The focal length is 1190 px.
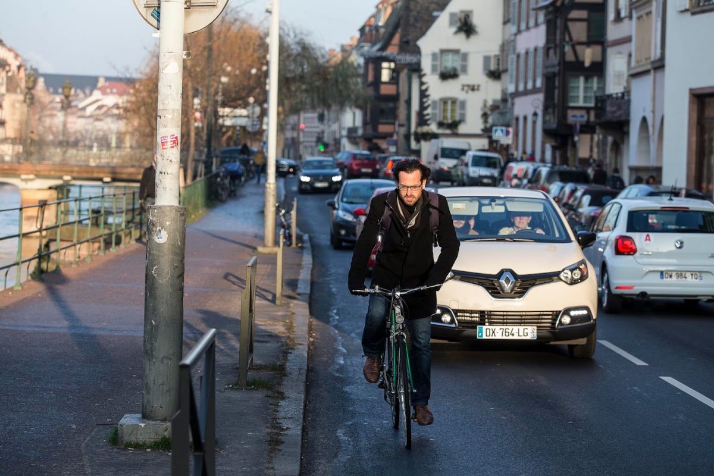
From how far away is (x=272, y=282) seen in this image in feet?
56.8

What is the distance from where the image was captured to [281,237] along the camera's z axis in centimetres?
1506

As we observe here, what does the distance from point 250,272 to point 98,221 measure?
1450cm

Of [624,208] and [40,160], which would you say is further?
[40,160]

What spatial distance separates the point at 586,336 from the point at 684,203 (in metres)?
5.21

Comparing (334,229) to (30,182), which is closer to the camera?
(334,229)

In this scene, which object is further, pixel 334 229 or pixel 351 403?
pixel 334 229

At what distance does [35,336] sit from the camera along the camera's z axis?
434 inches

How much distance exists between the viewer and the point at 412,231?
741 centimetres

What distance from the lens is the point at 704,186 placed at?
1389 inches

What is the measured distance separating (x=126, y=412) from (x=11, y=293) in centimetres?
760

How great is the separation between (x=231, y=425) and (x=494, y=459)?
1.64 meters

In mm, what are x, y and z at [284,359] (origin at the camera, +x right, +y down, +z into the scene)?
(-625, 1046, 10289)

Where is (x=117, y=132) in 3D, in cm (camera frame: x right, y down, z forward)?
(-1363, -598, 6775)

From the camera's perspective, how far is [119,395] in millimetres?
8234

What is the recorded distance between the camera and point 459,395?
368 inches

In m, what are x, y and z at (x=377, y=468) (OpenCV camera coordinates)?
(0.12, 1.34, 6.91)

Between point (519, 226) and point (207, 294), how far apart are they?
5.23 m

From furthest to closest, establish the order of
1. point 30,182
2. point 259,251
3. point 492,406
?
point 30,182 > point 259,251 > point 492,406

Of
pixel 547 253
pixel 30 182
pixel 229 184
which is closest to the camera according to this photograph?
pixel 547 253

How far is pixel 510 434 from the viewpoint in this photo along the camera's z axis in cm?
794

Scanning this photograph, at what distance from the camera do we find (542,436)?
787cm

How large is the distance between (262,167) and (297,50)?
8.14 metres
